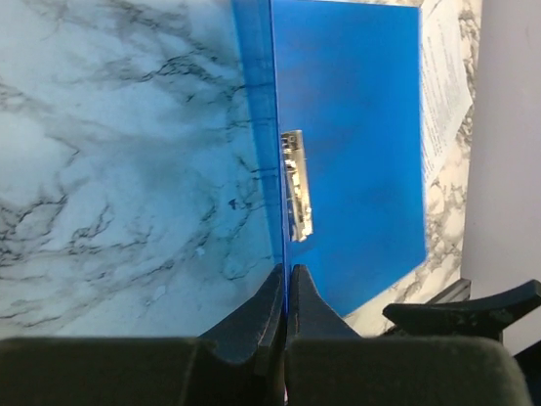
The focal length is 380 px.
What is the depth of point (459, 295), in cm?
79.0
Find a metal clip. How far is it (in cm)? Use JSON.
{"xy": [300, 211], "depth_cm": 35.7}
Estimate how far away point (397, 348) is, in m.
0.03
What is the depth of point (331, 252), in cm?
41.8
